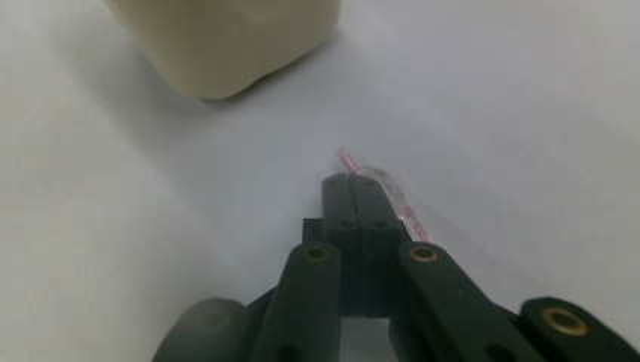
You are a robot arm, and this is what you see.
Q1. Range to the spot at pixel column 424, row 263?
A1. 0.067 m

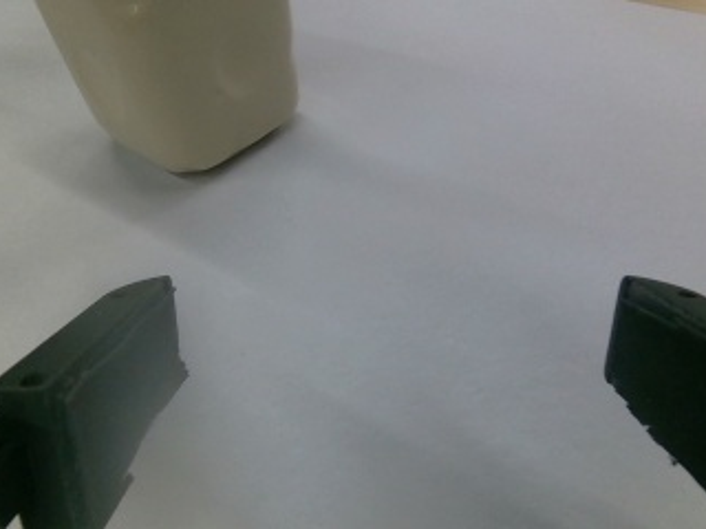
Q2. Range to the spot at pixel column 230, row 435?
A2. 0.136 m

